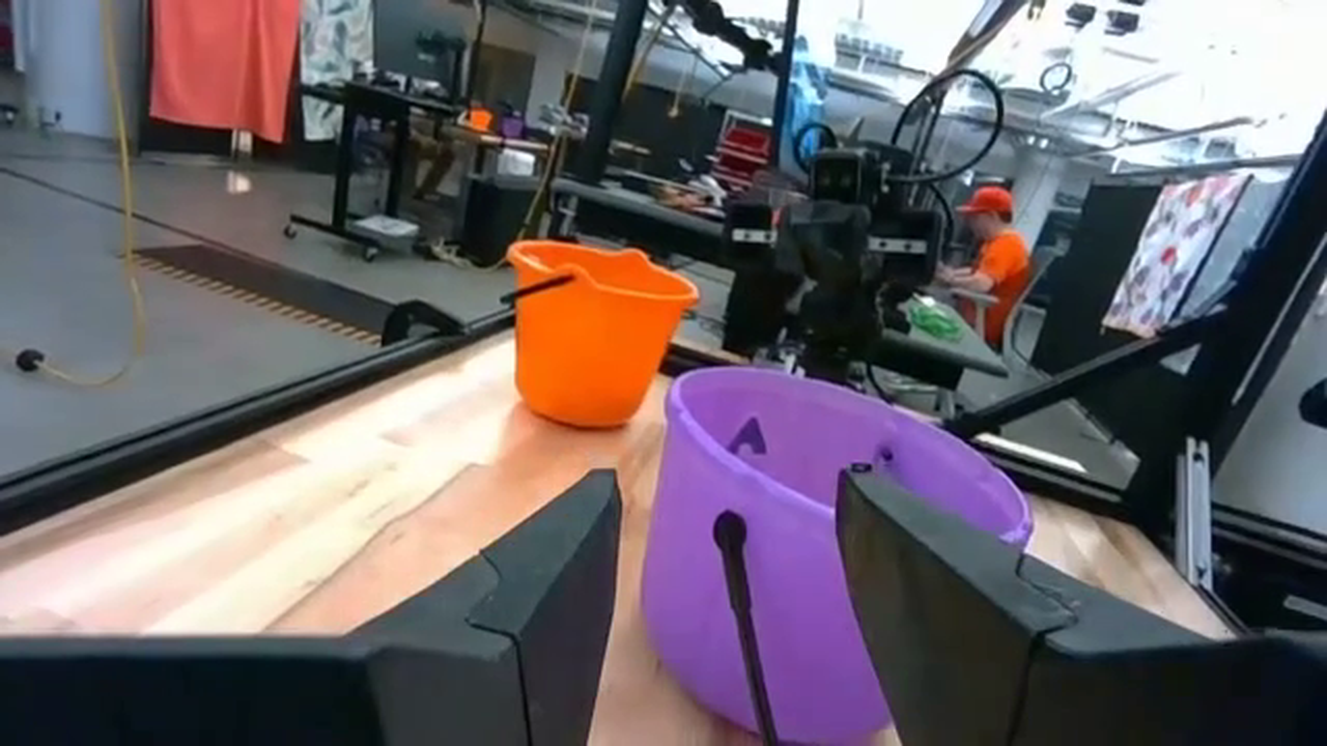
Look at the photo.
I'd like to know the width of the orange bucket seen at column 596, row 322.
0.131 m

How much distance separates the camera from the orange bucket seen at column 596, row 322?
0.524 m

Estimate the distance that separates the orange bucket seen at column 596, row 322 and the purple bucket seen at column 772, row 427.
0.181 m

